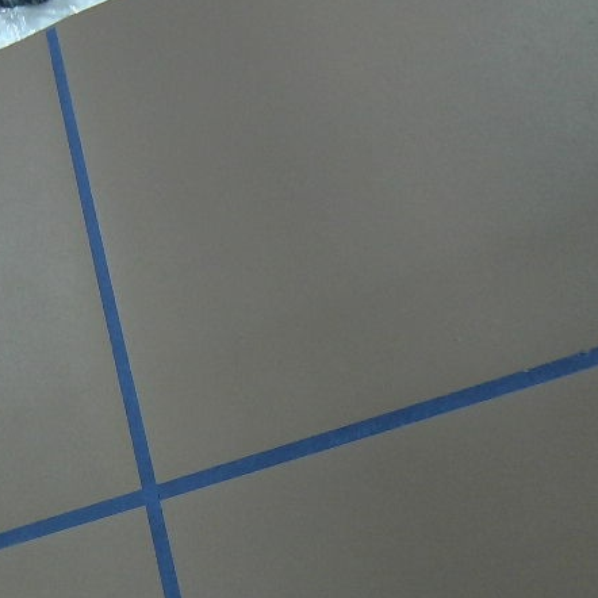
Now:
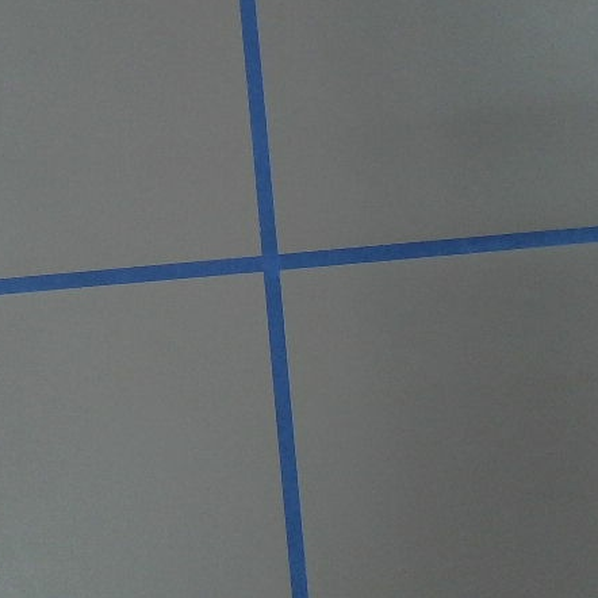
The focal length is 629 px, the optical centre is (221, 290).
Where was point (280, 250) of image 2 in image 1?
[158, 480]
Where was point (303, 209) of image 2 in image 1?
[173, 434]
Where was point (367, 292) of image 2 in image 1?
[248, 507]
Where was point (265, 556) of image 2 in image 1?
out of view
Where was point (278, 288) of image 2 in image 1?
[161, 520]
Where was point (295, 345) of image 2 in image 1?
[187, 579]
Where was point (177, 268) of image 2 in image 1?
[66, 517]
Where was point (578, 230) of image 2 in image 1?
[446, 397]
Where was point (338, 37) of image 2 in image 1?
[179, 271]
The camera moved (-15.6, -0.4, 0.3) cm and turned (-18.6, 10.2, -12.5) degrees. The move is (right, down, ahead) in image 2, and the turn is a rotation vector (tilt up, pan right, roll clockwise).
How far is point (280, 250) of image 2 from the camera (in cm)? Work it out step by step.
Match in image 1: (158, 480)
Lens distortion: small
Without the rotation = (158, 480) rotated by (18.6, -10.2, 12.5) degrees = (28, 244)
Parallax in x = 28 - 280 = -252 px
Pixels from centre = 28 - 221 = -193 px
Depth = (focal length * move right - pixels from centre * move ahead) / parallax = (629 * (-15.6) - (-193) * 0.3) / (-252) = (-9812.4 - (-57.9)) / (-252) = -9754.5 / (-252) = 38.7 cm
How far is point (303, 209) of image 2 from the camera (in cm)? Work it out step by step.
Match in image 1: (173, 434)
Lens distortion: small
Without the rotation = (173, 434) rotated by (18.6, -10.2, 12.5) degrees = (51, 203)
Parallax in x = 51 - 303 = -252 px
Pixels from centre = 51 - 221 = -170 px
Depth = (focal length * move right - pixels from centre * move ahead) / parallax = (629 * (-15.6) - (-170) * 0.3) / (-252) = (-9812.4 - (-51)) / (-252) = -9761.4 / (-252) = 38.7 cm
